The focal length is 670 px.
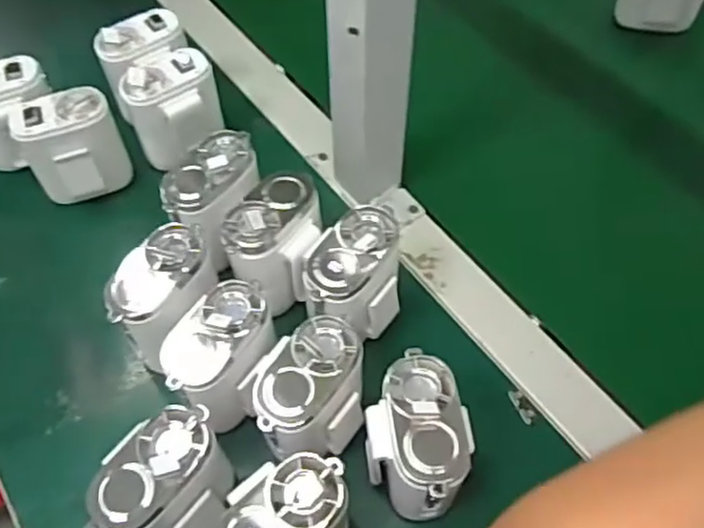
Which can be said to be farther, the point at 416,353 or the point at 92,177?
the point at 92,177

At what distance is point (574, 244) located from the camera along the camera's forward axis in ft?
1.680

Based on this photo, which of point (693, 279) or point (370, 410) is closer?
point (370, 410)

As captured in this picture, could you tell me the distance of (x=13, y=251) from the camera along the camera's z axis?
49.0cm

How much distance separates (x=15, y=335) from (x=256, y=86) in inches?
11.28

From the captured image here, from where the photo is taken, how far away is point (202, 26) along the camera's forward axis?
62.8cm

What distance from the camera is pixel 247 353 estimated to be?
376 mm

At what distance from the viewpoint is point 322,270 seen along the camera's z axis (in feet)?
1.276

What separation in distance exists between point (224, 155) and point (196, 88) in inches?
3.63

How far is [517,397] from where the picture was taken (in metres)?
0.427

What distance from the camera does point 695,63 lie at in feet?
2.573

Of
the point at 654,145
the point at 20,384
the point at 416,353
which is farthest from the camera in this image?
the point at 654,145

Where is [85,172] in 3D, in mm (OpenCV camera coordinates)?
(-197, -68, 486)

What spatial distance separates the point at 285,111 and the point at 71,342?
257 millimetres

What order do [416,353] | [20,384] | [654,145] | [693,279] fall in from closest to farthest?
[416,353], [20,384], [693,279], [654,145]

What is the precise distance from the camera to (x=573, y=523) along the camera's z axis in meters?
0.293

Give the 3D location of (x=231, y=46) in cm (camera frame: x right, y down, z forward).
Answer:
(-11.2, -20.2, 61.4)

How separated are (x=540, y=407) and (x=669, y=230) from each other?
17.6cm

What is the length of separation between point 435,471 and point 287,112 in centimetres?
34.8

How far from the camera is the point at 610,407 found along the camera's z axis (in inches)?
16.62

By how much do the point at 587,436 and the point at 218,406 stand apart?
22.4 centimetres

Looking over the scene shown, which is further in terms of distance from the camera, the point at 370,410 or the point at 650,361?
the point at 650,361

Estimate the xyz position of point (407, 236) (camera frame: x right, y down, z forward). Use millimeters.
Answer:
(41, -20, 498)
